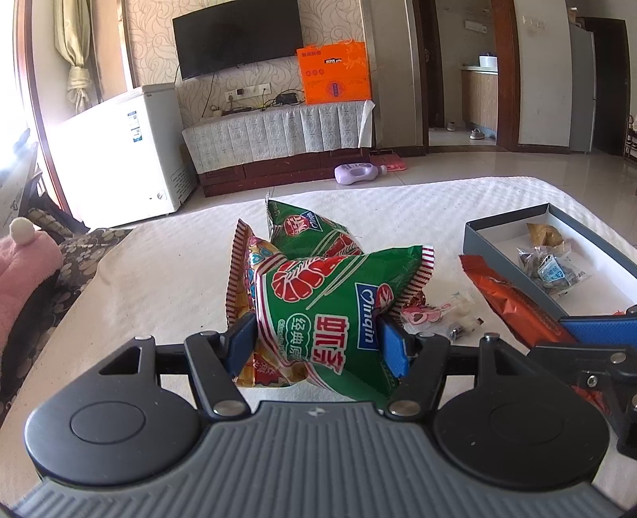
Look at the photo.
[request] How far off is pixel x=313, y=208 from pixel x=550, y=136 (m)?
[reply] Looks like 3.08 meters.
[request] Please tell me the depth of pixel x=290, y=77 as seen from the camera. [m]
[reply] It's 1.94 meters away.
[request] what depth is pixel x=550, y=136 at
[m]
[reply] Roughly 2.17 meters.
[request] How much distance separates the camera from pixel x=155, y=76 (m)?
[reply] 1.82 meters.
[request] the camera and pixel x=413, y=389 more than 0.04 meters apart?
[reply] Yep.
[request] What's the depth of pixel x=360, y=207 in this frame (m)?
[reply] 0.48 meters, roughly.
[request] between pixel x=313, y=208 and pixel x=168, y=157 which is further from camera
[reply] Probably pixel x=168, y=157.
